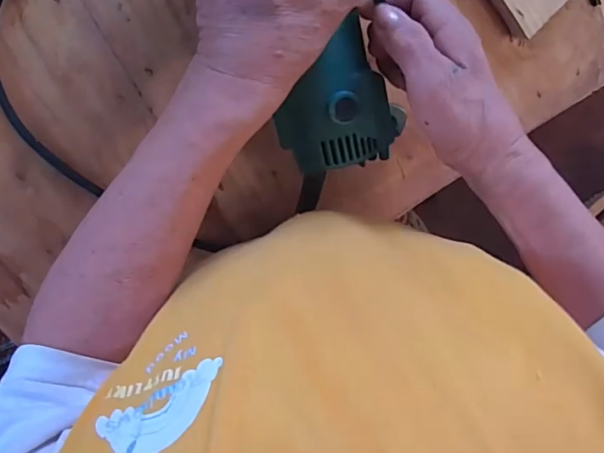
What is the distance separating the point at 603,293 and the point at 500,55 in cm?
24.5

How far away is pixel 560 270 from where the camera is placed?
12.09 inches

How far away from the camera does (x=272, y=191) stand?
1.353 feet

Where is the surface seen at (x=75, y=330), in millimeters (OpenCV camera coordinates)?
(-131, 56, 276)

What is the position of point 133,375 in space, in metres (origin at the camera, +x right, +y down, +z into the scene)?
(-0.086, 0.073, 0.247)

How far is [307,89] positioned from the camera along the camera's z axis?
335mm

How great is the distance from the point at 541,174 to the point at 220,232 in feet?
0.807

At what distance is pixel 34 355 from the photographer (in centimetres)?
27.4

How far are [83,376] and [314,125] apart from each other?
0.695ft

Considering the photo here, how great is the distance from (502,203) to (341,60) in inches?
5.45

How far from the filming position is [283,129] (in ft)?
1.184

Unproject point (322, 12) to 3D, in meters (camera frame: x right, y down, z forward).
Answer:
(0.008, -0.114, 0.262)

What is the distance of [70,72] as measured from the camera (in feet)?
1.099

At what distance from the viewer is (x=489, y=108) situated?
11.72 inches

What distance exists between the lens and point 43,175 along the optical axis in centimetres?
35.4

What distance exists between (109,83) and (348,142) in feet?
0.579

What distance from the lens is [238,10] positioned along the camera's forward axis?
25.9cm
